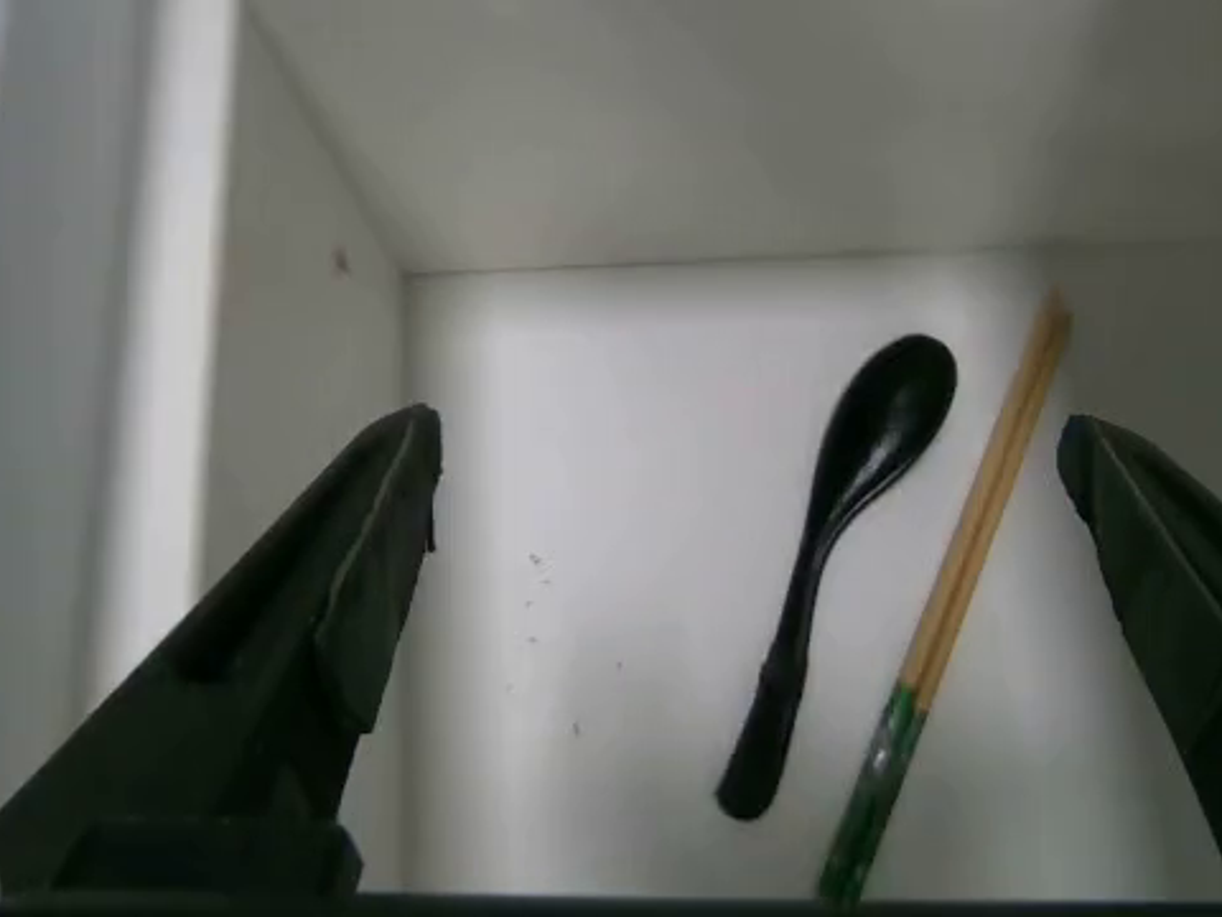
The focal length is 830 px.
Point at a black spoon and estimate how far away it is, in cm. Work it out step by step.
Position in the image: (887, 421)
Endpoints: (718, 793), (925, 336)
Size in the image = sqrt((925 - 718)**2 + (793 - 336)**2) = 502 px
Real size ~ 17.1 cm
Distance = focal length * real size / size in the image = 830 * 17.1 / 502 = 28.3 cm
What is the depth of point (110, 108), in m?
0.176
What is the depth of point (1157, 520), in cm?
10.1
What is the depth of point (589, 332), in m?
0.309
